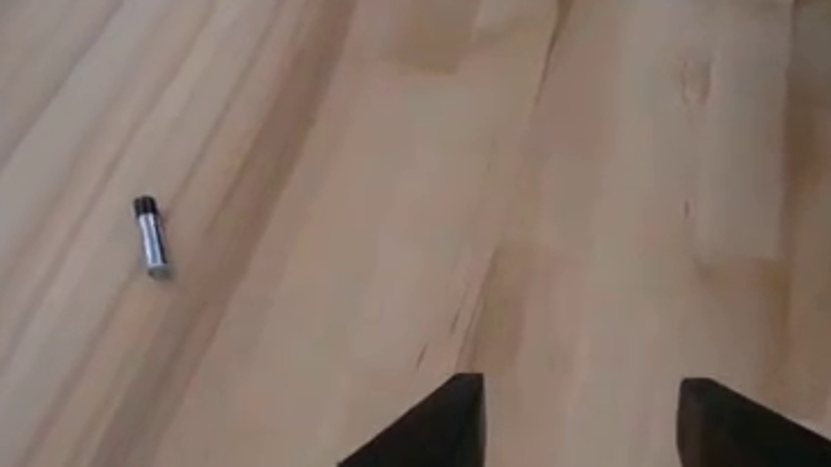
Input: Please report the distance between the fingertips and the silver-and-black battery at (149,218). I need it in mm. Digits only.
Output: 306
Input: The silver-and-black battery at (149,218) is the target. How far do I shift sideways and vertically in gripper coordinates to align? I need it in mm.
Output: left by 184 and down by 37
